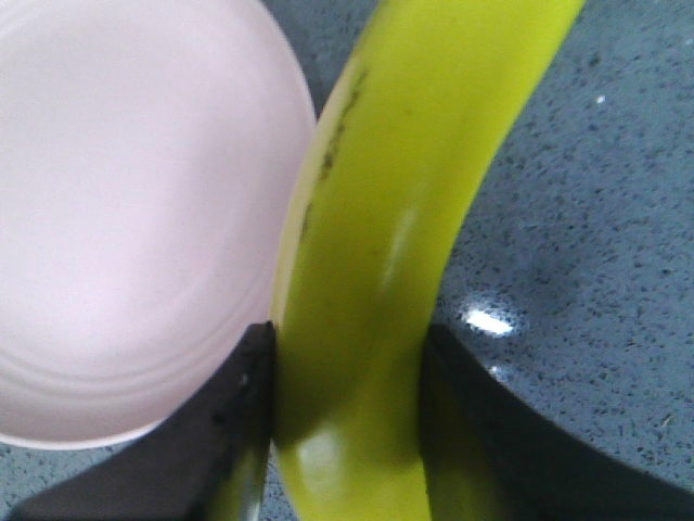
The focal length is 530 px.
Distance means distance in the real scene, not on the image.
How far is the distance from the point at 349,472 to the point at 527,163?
13.9 centimetres

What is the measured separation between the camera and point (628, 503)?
0.197 feet

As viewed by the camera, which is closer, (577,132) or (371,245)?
(371,245)

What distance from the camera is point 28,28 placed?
0.725 ft

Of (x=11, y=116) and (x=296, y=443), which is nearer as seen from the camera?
(x=296, y=443)

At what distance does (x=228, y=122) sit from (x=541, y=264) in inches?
5.26

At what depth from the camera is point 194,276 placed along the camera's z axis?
0.21 meters

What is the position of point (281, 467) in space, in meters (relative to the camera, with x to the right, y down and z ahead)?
(-0.014, 0.049, 0.116)

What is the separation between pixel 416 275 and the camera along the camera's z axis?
103 mm

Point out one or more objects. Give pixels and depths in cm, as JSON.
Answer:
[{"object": "plate", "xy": [131, 216], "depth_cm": 21.6}, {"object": "banana", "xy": [400, 216], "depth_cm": 9.9}]

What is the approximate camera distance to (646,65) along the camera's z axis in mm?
202

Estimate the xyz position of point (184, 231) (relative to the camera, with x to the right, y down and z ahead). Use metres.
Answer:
(-0.065, -0.003, 0.214)

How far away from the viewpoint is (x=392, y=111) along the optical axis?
0.10 metres

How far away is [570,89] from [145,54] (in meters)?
0.17

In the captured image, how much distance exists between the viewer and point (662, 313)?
0.648ft

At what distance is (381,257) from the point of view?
0.328 feet

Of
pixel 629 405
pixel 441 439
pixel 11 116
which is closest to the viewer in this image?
pixel 441 439

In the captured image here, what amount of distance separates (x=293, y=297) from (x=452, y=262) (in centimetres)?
11.2
